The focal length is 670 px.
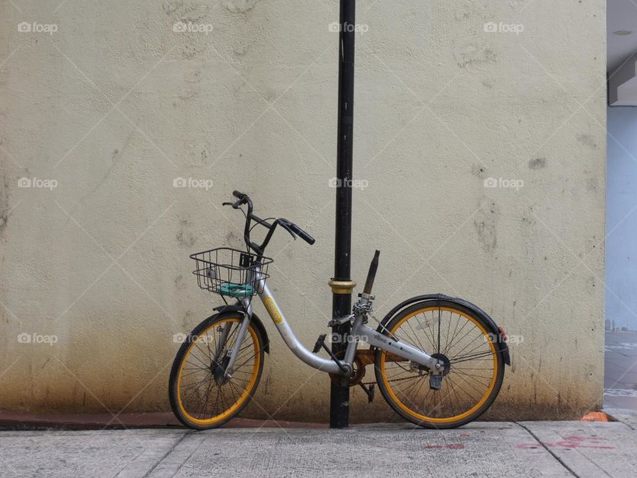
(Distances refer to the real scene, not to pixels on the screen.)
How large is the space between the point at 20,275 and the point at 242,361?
1542 millimetres

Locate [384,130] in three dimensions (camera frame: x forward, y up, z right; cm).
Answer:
(415, 67, 41)

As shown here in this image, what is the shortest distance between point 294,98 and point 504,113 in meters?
1.31

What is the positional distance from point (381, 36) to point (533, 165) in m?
1.23

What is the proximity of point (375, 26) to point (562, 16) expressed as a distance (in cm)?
117

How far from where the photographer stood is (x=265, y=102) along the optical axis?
4.17m

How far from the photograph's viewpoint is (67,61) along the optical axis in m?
4.26

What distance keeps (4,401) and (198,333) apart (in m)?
1.58

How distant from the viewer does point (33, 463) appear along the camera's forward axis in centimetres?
319

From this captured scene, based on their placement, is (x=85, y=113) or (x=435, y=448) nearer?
(x=435, y=448)

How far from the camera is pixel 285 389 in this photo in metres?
4.13

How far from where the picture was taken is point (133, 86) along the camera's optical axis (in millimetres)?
4226

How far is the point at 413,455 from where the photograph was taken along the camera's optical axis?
128 inches

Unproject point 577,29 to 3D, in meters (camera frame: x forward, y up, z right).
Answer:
(4.15, 1.31, 1.61)

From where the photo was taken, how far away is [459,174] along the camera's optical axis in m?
4.13

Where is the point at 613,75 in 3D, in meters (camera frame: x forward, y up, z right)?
(9.65, 2.36, 4.27)

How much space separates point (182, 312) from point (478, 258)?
6.08ft

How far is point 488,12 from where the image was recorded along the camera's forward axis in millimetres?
4164

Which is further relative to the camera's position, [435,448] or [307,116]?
[307,116]

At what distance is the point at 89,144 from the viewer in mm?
4225
